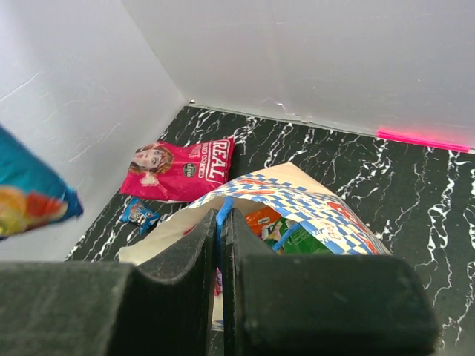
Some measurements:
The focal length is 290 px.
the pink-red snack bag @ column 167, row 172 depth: 65 centimetres.
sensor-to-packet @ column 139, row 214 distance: 67 centimetres.
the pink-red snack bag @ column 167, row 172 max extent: 22 centimetres.
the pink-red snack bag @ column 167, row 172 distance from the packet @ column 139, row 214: 12 centimetres.
